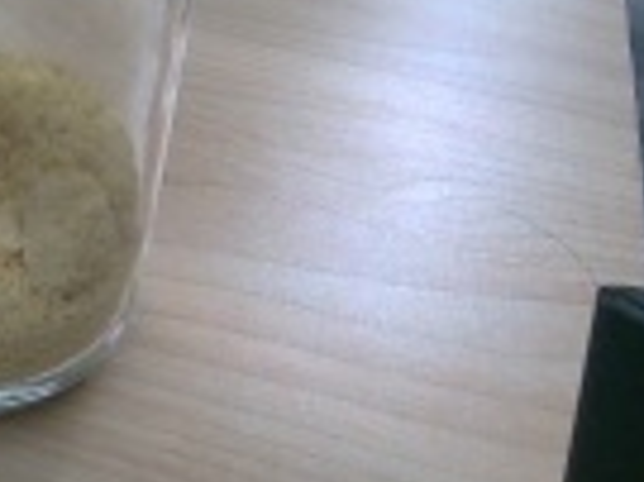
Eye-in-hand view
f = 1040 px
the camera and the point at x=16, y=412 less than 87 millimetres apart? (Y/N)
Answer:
N
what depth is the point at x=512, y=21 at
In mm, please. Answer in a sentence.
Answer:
Seen from the camera, the point at x=512, y=21 lies at a depth of 321 millimetres.
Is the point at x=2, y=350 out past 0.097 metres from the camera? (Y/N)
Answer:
Y
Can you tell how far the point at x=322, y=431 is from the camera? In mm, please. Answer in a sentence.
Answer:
The estimated depth of the point at x=322, y=431 from the camera is 178 millimetres.
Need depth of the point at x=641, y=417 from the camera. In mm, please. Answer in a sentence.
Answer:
Seen from the camera, the point at x=641, y=417 lies at a depth of 97 millimetres.
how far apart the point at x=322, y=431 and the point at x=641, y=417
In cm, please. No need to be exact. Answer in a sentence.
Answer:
The vector from the point at x=322, y=431 to the point at x=641, y=417 has a length of 9 centimetres.
